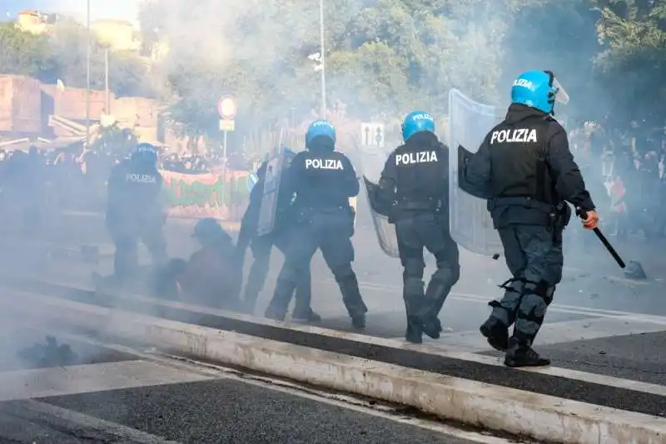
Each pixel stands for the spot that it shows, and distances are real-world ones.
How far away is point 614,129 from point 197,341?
1300cm

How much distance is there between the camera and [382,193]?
769cm

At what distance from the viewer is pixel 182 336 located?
306 inches

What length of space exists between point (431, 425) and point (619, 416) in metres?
0.98

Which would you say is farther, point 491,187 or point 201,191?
point 201,191

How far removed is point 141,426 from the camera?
5.38m

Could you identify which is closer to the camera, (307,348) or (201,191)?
(307,348)

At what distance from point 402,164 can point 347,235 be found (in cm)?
118

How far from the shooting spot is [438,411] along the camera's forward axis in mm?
5738

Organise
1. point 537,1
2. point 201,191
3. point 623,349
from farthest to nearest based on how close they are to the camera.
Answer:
point 201,191
point 537,1
point 623,349

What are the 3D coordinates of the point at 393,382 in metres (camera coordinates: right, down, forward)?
(0.32, 0.85, 6.04)

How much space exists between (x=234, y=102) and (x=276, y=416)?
9743 millimetres

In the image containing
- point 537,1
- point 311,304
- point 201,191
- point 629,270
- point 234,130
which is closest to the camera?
point 311,304

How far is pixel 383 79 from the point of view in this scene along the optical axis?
17.9 m

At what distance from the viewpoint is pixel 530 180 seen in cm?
611

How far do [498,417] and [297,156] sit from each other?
3716mm

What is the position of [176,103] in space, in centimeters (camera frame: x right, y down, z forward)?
(-177, -133, 1289)

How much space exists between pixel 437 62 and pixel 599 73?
3093mm

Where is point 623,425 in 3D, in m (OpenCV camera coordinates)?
(1.22, 0.85, 4.79)

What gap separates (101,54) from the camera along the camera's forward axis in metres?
10.4

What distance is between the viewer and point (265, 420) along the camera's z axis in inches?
219

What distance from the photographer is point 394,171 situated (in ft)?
25.1

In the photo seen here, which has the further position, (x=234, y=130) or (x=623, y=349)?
(x=234, y=130)
